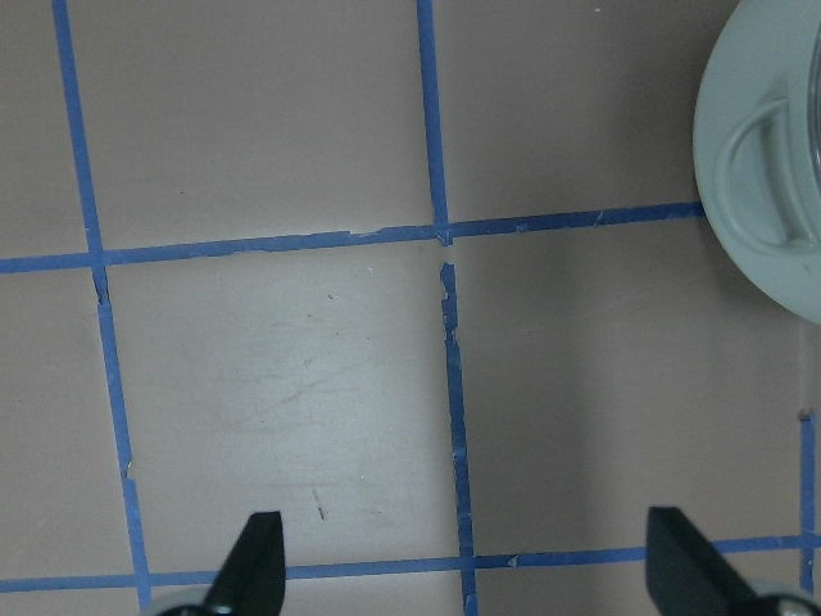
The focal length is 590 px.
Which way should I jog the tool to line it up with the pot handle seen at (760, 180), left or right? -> right
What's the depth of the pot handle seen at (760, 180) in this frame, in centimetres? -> 28.2
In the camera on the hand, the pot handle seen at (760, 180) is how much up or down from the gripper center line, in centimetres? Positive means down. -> -10.5
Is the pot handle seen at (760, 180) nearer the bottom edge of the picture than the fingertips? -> no
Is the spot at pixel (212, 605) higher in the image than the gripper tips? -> no
